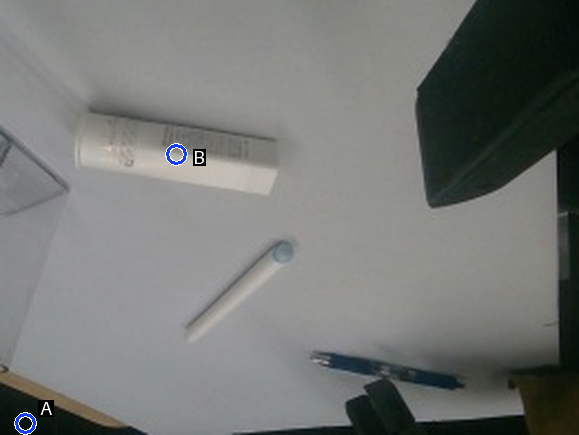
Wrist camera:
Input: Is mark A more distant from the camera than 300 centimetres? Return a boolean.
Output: False
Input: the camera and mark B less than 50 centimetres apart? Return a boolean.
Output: True
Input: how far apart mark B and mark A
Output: Around 150.6 centimetres
